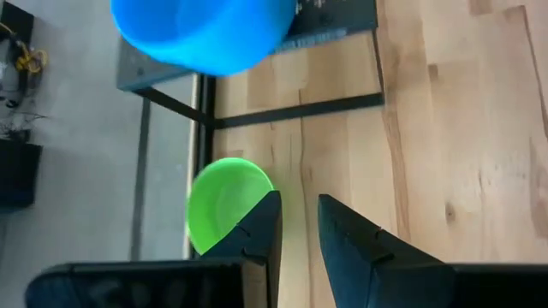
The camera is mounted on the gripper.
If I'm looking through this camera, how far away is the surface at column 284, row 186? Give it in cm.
33.3
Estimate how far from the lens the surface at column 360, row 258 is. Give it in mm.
65
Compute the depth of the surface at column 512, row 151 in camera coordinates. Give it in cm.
24.9
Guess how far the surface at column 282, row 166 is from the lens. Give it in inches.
13.4
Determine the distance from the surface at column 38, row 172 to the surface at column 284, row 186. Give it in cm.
245.4
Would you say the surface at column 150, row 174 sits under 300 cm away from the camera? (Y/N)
Y
